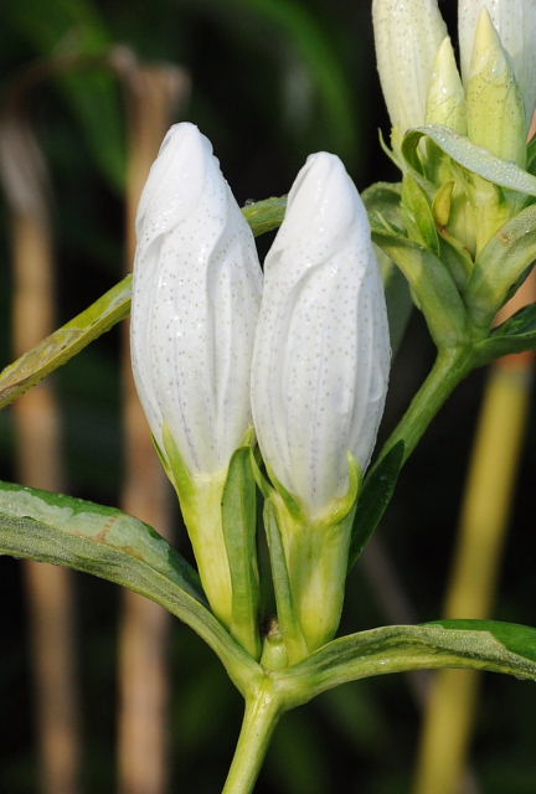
Operator: Please work out how wide the unopened gentian bud at <319, 380> is. [centimetres] Leave out the unit.
Robot: 1.0
Operator: How wide do my fingers need to spread to hold the green calyx at <221, 536>? [centimetres] Leave out the unit.
Robot: 0.5
Operator: Looking at the white bud with green base at <195, 340>, how wide is it? [centimetres] Leave out the unit.
Robot: 0.9
Operator: What's your best estimate of how long the unopened gentian bud at <319, 380> is? [centimetres] Leave out the unit.
Robot: 3.6
